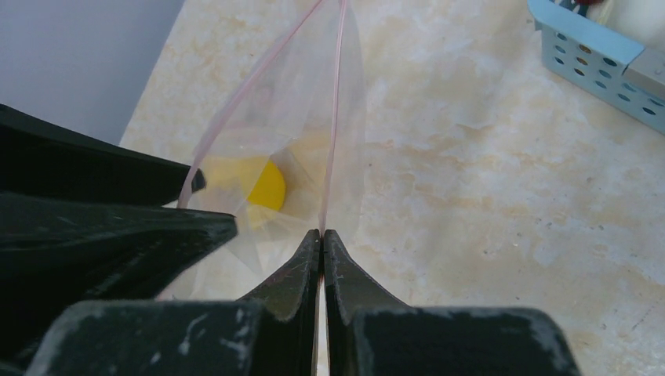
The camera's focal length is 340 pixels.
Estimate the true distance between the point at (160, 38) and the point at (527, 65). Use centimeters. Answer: 53.6 cm
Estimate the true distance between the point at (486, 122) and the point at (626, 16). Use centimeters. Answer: 9.7 cm
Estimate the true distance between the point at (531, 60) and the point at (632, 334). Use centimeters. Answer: 19.3 cm
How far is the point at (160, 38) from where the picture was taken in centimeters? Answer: 54.2 cm
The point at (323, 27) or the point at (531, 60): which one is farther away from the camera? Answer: The point at (323, 27)
